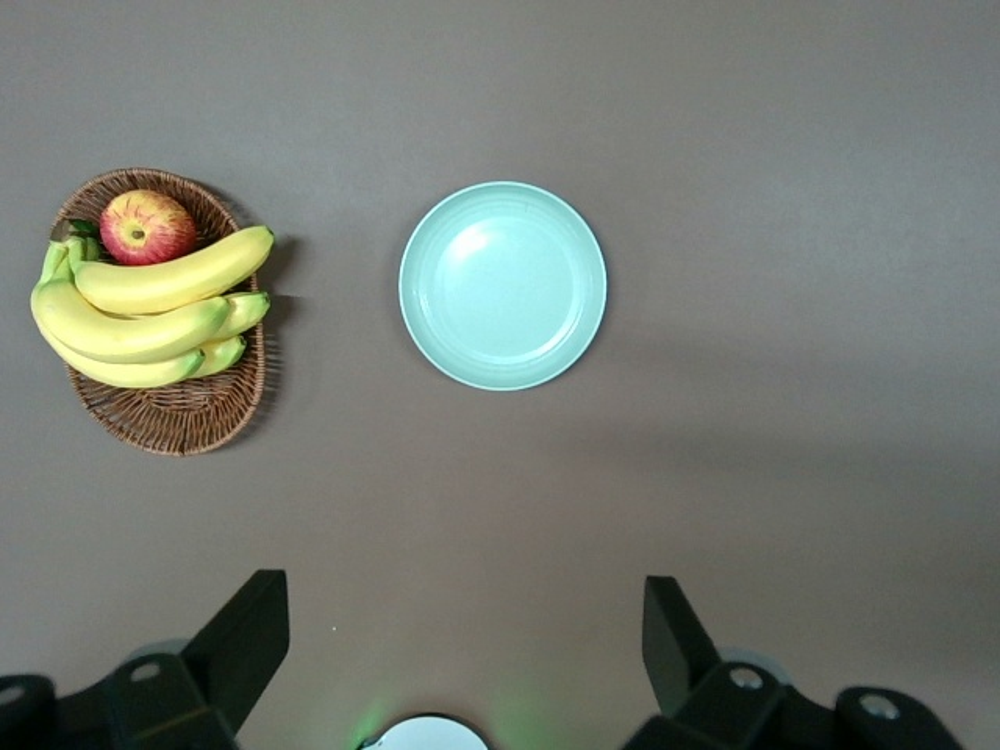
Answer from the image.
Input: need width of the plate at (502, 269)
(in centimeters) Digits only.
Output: 19.8
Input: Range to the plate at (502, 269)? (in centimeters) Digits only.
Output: 59.2
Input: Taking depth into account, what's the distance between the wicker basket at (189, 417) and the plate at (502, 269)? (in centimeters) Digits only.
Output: 35.9
